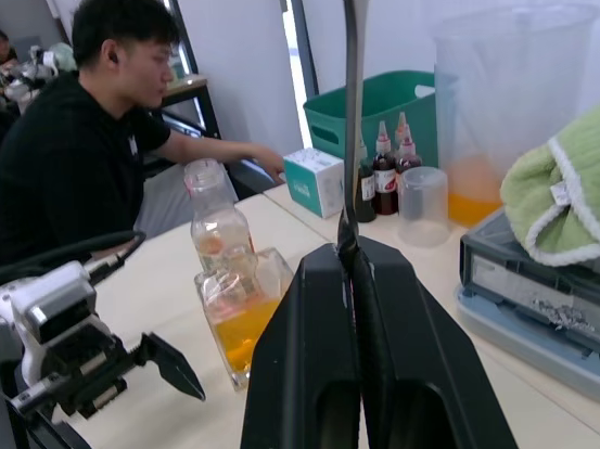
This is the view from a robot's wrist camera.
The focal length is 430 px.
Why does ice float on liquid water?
Ice floats because it is less dense than liquid water.
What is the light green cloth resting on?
The light green cloth is resting on a grey plastic case.
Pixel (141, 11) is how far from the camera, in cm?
92.5 centimetres
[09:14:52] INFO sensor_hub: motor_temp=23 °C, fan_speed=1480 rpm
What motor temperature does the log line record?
The log line records a motor temperature of 23 °C.
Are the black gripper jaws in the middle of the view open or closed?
Closed together
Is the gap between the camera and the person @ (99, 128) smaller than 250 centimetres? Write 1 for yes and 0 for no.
1
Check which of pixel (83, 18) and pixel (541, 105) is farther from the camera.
pixel (83, 18)
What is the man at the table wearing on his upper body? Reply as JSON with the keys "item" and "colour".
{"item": "T-shirt", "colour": "black"}
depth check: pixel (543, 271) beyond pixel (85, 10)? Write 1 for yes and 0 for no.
0
